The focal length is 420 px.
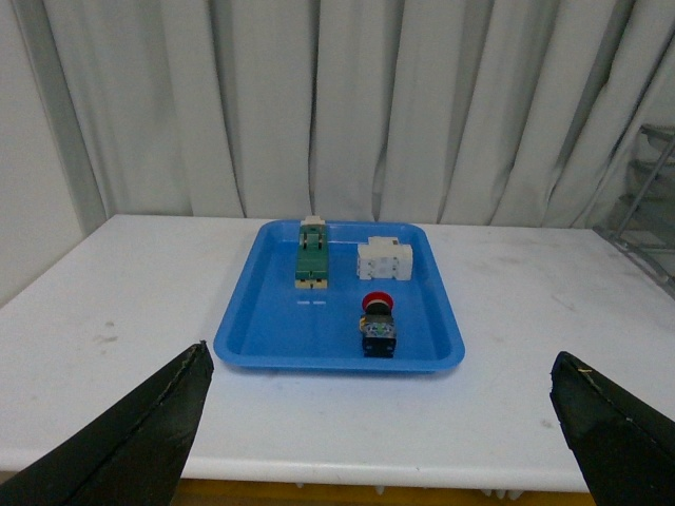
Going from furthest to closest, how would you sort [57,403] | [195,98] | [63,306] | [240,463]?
[195,98] → [63,306] → [57,403] → [240,463]

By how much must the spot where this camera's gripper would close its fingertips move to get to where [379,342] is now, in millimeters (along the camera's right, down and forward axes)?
(36, 67, 350)

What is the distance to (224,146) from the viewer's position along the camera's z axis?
2.176 ft

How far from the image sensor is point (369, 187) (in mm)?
699

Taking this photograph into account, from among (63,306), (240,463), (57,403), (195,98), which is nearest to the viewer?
(240,463)

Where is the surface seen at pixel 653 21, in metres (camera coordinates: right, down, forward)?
(0.412, -0.310, 0.545)

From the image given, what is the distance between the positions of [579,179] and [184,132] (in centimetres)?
63.8

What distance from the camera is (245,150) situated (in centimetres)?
66.7

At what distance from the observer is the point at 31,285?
0.574m

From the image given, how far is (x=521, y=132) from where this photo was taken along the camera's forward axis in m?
0.650

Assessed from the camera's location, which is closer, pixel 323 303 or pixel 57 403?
pixel 57 403

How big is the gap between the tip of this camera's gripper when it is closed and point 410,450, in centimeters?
30.9

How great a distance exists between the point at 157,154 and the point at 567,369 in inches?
27.81

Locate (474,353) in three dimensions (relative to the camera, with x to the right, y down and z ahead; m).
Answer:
(0.155, 0.107, 0.474)

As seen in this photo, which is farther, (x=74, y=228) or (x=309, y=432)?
(x=74, y=228)

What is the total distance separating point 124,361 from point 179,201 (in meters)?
0.349

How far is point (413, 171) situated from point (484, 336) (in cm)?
30.1

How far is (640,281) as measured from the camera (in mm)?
612

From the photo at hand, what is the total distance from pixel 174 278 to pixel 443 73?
47.8 cm

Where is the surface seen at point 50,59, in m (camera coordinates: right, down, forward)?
(-0.411, -0.286, 0.597)

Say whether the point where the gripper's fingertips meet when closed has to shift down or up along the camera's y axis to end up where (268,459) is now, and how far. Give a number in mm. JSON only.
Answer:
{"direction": "down", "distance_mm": 150}

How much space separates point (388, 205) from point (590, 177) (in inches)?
12.94

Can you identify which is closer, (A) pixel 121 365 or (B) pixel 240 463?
(B) pixel 240 463

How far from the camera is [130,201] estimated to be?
2.407 ft

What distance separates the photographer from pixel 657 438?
7.1cm

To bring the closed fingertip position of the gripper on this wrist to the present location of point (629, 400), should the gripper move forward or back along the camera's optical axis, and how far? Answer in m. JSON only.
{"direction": "back", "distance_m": 0.021}

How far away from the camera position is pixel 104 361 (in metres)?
0.454
